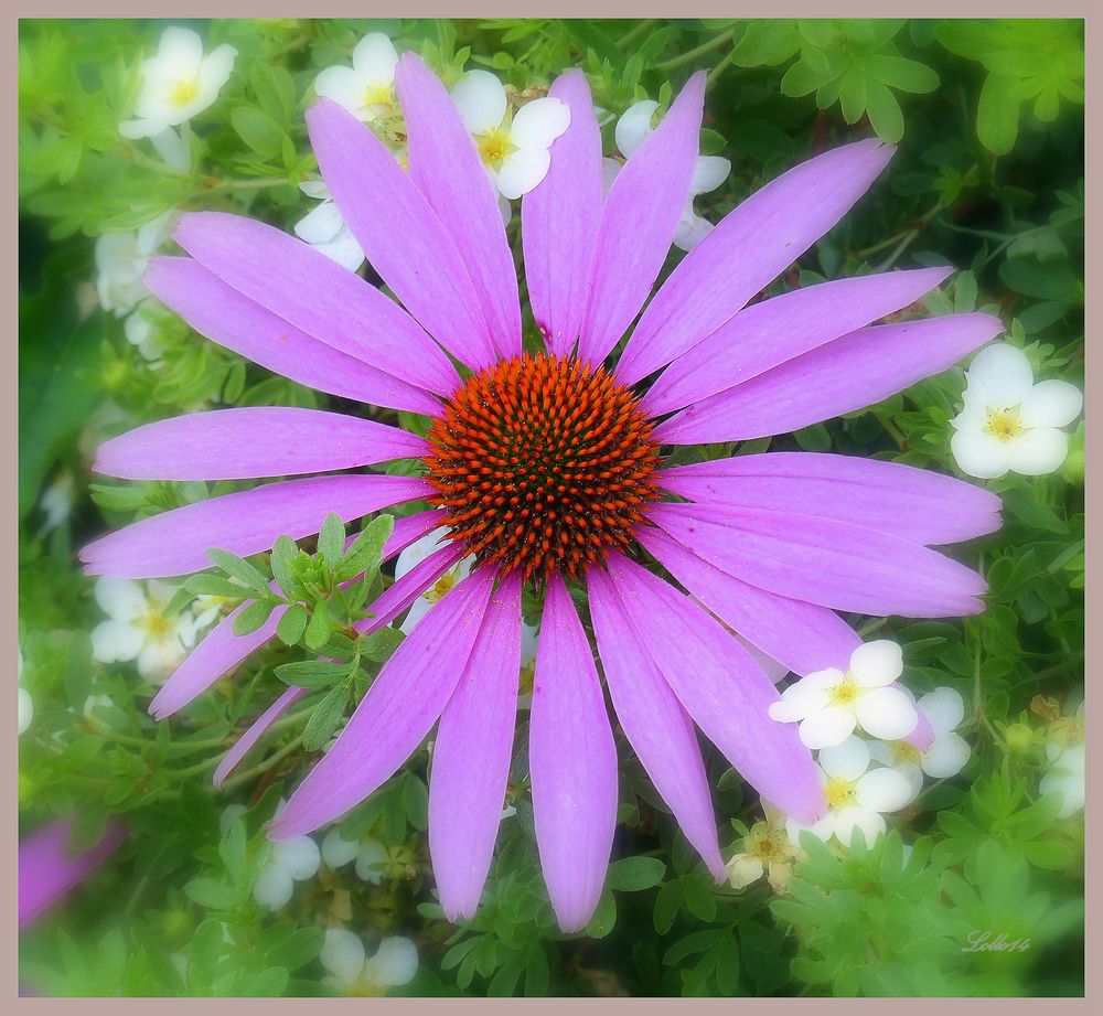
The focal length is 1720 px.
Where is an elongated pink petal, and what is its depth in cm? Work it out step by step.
Location: (571, 766)
Edges: (558, 577), (578, 928)
Size in pixels = √((578 - 558)² + (928 - 577)²) = 352 px
Actual size ≈ 4.4 cm
Distance from the camera = focal length · actual size / size in pixels = 1720 · 4.4 / 352 = 21.5 cm
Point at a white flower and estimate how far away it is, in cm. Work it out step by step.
Location: (698, 184)
Edges: (623, 114), (711, 230)
Size in pixels = √((711 - 623)² + (230 - 114)²) = 146 px
Actual size ≈ 2.0 cm
Distance from the camera = focal length · actual size / size in pixels = 1720 · 2.0 / 146 = 23.6 cm
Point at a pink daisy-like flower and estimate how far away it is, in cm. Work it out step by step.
Location: (566, 470)
Edges: (149, 285), (976, 609)
Size in pixels = √((976 - 149)² + (609 - 285)²) = 888 px
Actual size ≈ 11.8 cm
Distance from the camera = focal length · actual size / size in pixels = 1720 · 11.8 / 888 = 22.9 cm
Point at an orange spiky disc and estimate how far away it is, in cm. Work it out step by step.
Location: (542, 464)
Edges: (431, 451), (656, 482)
Size in pixels = √((656 - 431)² + (482 - 451)²) = 227 px
Actual size ≈ 3.1 cm
Distance from the camera = focal length · actual size / size in pixels = 1720 · 3.1 / 227 = 23.5 cm
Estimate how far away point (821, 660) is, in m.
0.213
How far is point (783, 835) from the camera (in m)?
0.213
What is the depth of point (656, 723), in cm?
21.8
